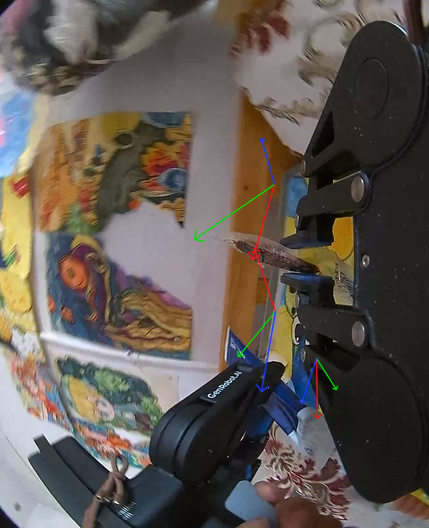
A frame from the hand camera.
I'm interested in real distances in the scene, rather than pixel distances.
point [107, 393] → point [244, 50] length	31.4 inches
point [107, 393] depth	21.5 inches
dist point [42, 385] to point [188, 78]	36.8 inches
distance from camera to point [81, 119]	16.5 inches
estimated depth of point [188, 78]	16.5 inches
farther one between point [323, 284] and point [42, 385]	point [42, 385]
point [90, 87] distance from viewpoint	15.9 inches
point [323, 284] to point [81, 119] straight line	23.4 inches
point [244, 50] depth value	9.6 inches
